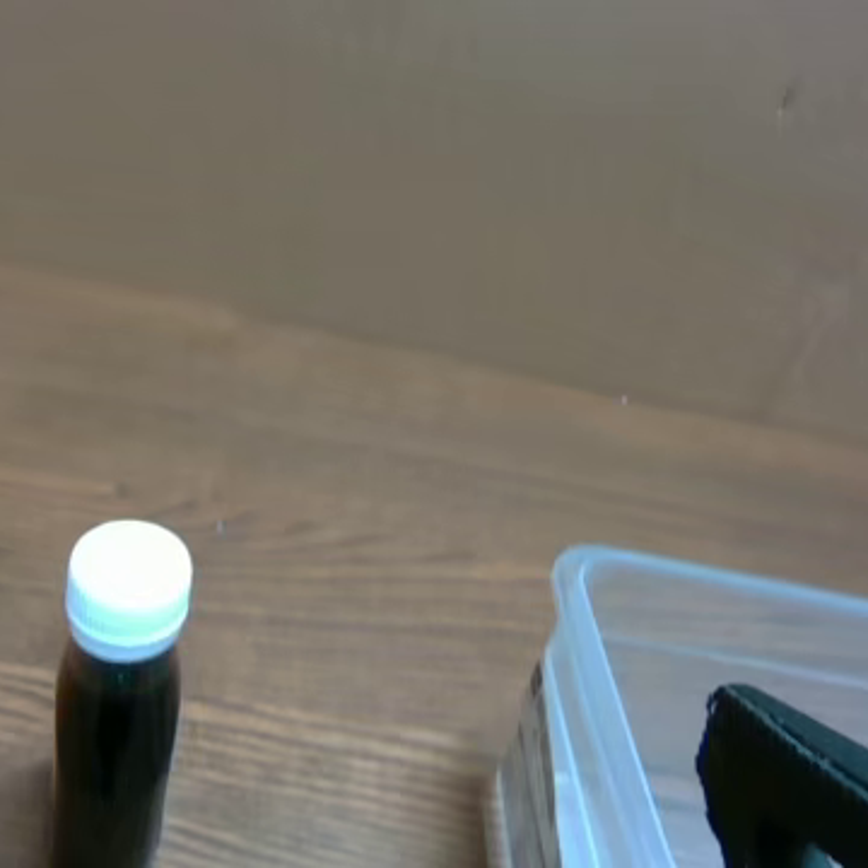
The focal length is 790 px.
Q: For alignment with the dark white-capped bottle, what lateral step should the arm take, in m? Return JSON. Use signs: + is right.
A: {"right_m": -0.047}
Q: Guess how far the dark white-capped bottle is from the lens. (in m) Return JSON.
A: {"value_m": 0.187}
